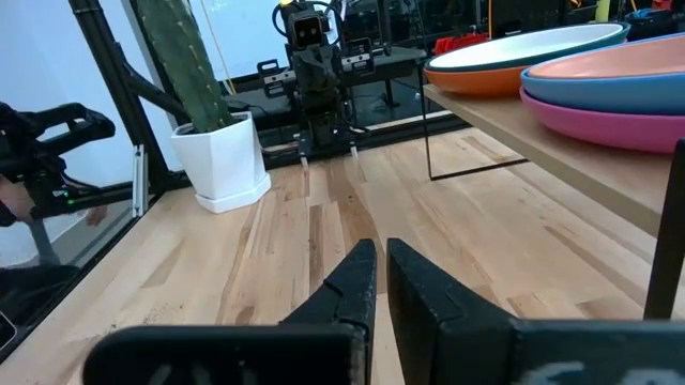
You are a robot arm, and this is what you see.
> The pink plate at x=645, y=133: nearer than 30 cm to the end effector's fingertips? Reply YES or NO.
YES.
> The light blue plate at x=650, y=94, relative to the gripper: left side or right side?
right
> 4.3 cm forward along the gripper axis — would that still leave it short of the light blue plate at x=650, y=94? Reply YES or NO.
YES.
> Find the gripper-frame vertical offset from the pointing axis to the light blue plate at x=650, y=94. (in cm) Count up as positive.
4.3
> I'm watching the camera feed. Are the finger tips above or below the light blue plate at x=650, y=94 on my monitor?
Below.
